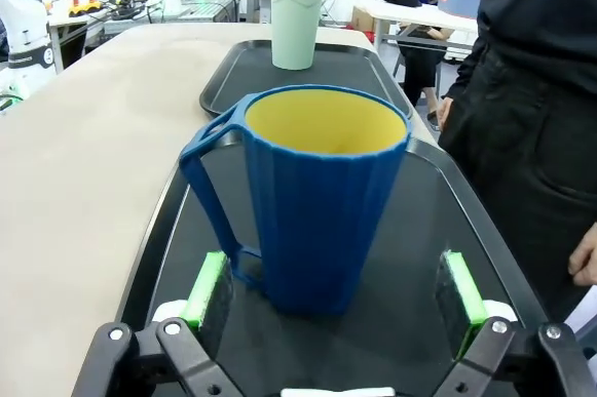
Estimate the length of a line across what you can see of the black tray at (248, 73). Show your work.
Actual size ≈ 27.1 cm
Edge pixels: (212, 77), (393, 79)
Size in the image = √((393 − 212)² + (79 − 77)²) = 181 px
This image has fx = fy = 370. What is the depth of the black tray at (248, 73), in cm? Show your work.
Depth = focal length × actual size / size in the image = 370 × 27.1 / 181 = 55.4 cm
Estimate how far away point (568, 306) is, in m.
0.420
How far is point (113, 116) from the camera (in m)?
0.407
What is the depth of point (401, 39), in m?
1.495
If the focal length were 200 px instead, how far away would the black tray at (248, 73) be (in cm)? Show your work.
Depth = focal length × actual size / size in the image = 200 × 27.1 / 181 = 29.9 cm
